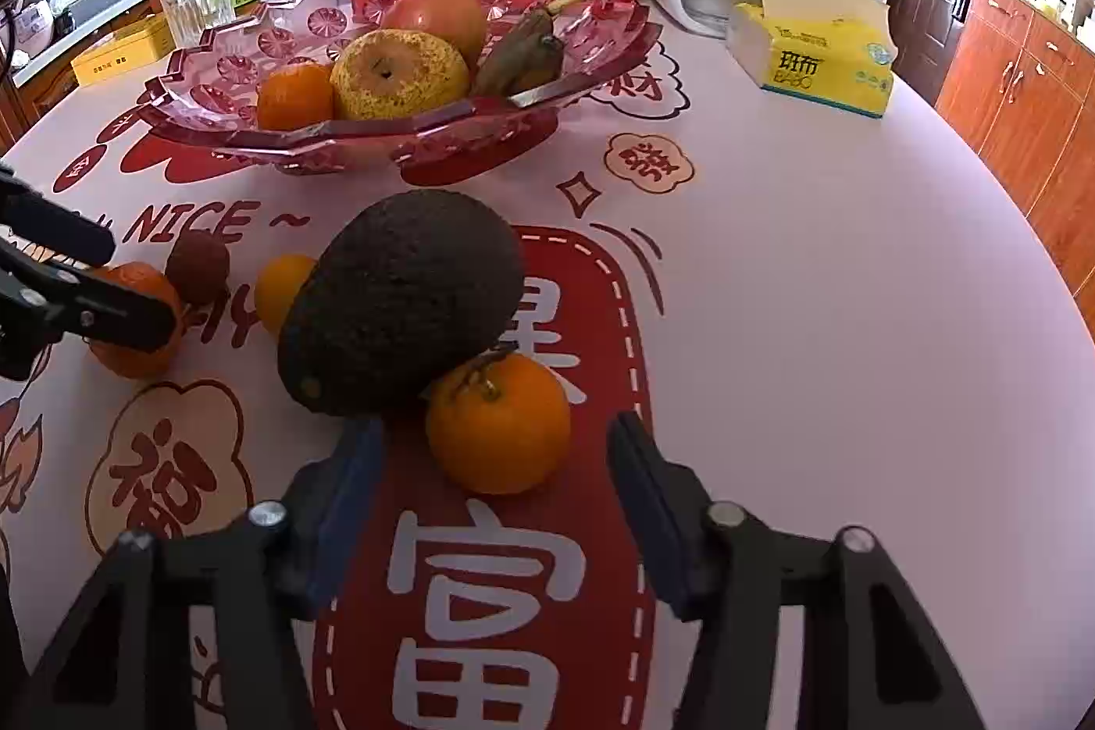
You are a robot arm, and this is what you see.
1. Is the avocado at (417, 288) too wide to go between the gripper's fingers at their full opening of 2 centimetres?
Yes.
2. In the image, should the avocado at (417, 288) move up or down to reach the pink fruit bowl at (205, 97)?
Up.
3. would the pink fruit bowl at (205, 97) travel farther from the camera or closer to it on its way to the avocado at (417, 288)?
Closer.
4. Determine if the avocado at (417, 288) sits right or left of the pink fruit bowl at (205, 97) in the picture.
Right.
